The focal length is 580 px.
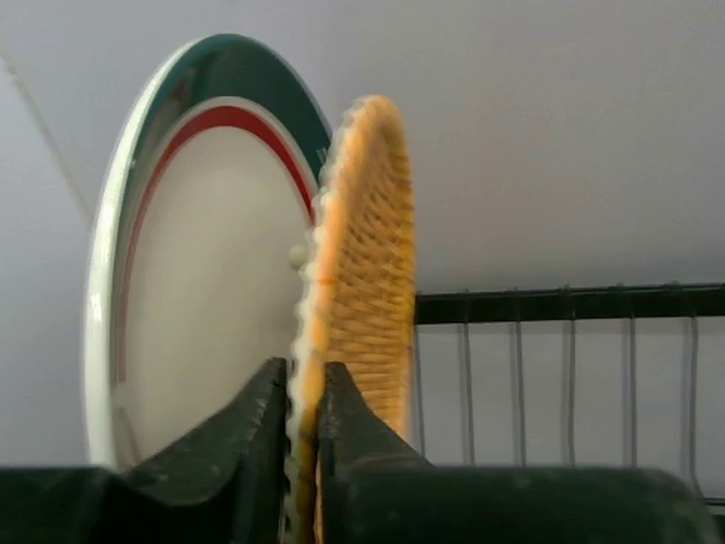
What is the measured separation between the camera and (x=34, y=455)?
249 millimetres

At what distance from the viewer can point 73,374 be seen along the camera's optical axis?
27.4 centimetres

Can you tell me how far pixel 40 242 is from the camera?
0.26 m

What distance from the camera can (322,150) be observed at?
249 mm

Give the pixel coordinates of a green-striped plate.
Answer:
[197, 260]

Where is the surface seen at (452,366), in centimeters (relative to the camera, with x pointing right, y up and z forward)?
(4.9, -5.2, 32.1)

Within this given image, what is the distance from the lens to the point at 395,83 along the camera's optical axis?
24.0 cm

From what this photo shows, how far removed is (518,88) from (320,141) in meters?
0.08

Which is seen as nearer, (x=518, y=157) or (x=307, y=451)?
(x=307, y=451)

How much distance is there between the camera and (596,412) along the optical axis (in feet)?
1.08

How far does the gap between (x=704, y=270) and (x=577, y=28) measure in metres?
0.13

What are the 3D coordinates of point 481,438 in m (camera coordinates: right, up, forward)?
(0.071, -0.100, 0.350)

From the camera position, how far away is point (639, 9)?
0.712 ft

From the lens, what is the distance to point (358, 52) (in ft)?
0.77

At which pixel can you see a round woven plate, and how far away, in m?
[365, 245], 0.185 m

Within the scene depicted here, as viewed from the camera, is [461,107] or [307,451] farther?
[461,107]

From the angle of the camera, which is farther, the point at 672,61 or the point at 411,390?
the point at 411,390

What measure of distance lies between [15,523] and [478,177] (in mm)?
243

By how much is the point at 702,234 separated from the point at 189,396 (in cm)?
22.9
